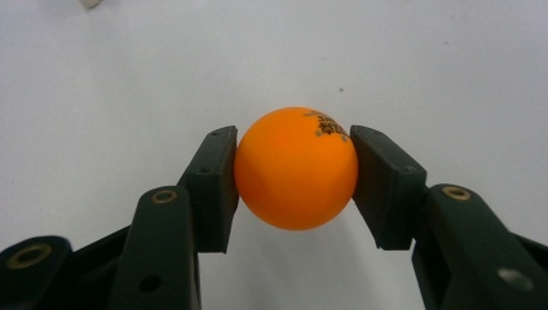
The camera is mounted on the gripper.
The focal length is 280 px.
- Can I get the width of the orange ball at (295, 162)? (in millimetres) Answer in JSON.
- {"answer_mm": 40}
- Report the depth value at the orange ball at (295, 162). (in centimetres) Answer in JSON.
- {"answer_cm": 8.4}
